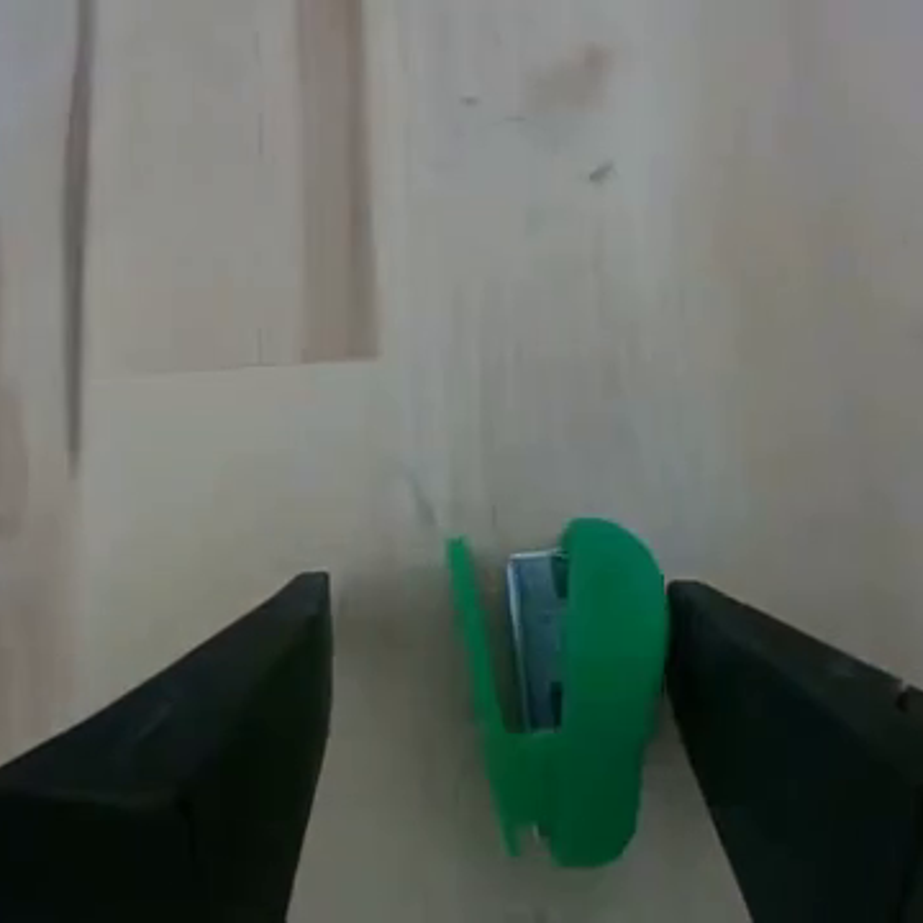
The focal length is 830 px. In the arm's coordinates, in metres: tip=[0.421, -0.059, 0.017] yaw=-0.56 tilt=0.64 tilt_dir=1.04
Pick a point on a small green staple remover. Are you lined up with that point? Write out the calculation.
Small green staple remover: pixel (578, 683)
Where the gripper would land if it went straight down: (502, 611)
Offset right in the image ~ 0.007 m
Offset up in the image ~ -0.010 m
Image right, in the arm's axes = (cos(yaw), sin(yaw)) = (cos(-0.56), sin(-0.56)) = (0.847, -0.531)
Image up, in the arm's axes = (-sin(yaw), cos(yaw)) = (0.531, 0.847)
Move = offset right * image right + offset up * image up = 0.007 * (0.847, -0.531) + (-0.010) * (0.531, 0.847) = (0.001, -0.012) m
Goal = tip + move = (0.421, -0.059) + (0.001, -0.012) = (0.422, -0.071) m
Length of the move = sqrt(0.001**2 + (-0.012)**2) = 0.012 m
Lined up (within 0.02 m)? 0.012 < 0.02, so yes
